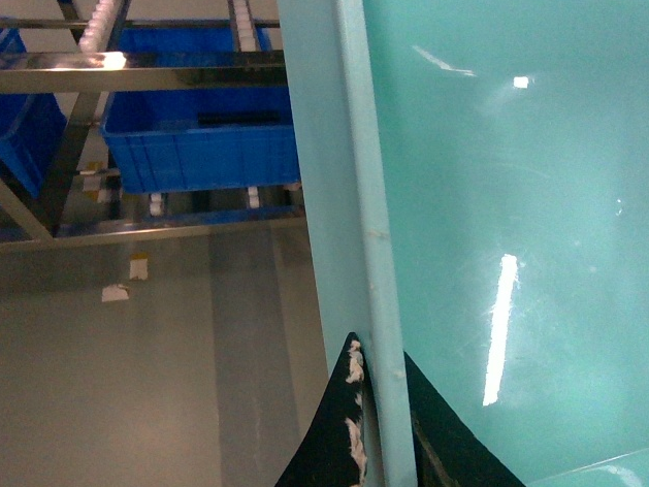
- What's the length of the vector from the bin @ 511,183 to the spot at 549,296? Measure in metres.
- 0.05 metres.
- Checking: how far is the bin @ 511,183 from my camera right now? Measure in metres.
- 0.18 metres.
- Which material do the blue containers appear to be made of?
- The blue containers appear to be made of plastic.
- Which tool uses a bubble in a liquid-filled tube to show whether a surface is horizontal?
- A spirit level
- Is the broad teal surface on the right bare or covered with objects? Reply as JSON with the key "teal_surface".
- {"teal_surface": "bare"}
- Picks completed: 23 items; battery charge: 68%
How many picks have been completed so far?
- 23 items
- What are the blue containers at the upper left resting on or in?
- A metal frame with rollers
